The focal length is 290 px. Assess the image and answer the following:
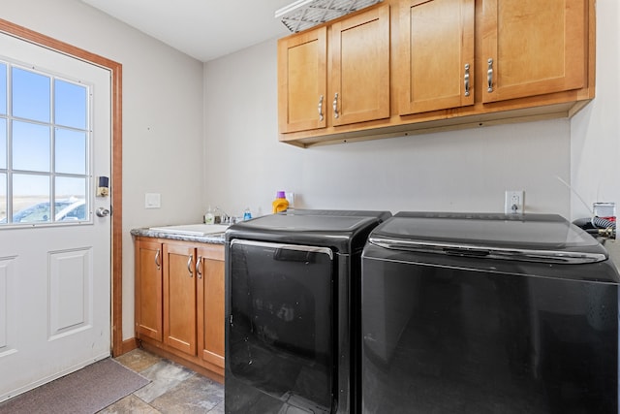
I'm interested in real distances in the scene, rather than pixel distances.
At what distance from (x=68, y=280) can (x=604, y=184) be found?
9.20 feet

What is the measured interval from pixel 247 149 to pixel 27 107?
1.38 metres

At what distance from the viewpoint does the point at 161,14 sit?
2037mm

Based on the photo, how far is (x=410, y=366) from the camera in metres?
0.96

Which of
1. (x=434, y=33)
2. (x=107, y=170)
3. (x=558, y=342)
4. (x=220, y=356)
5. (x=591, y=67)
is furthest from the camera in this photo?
(x=107, y=170)

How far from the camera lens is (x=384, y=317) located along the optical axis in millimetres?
1009

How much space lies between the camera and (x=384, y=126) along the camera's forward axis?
1583 mm

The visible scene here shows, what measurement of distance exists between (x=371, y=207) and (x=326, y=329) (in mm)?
956

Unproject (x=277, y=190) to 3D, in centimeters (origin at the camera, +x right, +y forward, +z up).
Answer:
(-26, 233, 13)

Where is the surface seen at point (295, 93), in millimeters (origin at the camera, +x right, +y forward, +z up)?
(-88, 1829, 712)

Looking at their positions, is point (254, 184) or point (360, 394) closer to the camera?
point (360, 394)

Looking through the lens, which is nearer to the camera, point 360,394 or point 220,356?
point 360,394

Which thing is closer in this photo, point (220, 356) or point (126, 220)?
point (220, 356)

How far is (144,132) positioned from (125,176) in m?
0.40

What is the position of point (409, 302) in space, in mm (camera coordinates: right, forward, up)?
(328, 962, -317)

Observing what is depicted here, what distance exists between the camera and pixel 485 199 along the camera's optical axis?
1.59m

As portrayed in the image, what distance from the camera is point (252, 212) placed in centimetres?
246

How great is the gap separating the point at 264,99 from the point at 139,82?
98 centimetres

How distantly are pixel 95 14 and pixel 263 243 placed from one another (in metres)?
2.09

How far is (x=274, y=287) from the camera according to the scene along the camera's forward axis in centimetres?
127

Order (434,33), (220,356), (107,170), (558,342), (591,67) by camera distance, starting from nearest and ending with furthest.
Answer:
(558,342)
(591,67)
(434,33)
(220,356)
(107,170)

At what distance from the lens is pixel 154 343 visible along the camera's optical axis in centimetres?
215

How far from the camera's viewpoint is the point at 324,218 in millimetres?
1544
